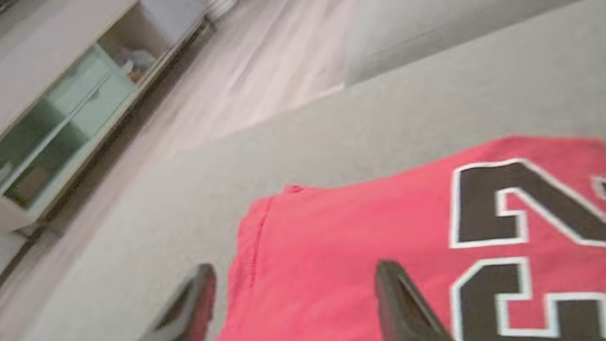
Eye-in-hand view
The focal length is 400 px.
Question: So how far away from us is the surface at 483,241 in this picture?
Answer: 166 mm.

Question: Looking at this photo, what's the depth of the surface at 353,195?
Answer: About 236 mm.

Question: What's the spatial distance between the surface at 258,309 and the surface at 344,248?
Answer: That's roughly 64 mm.

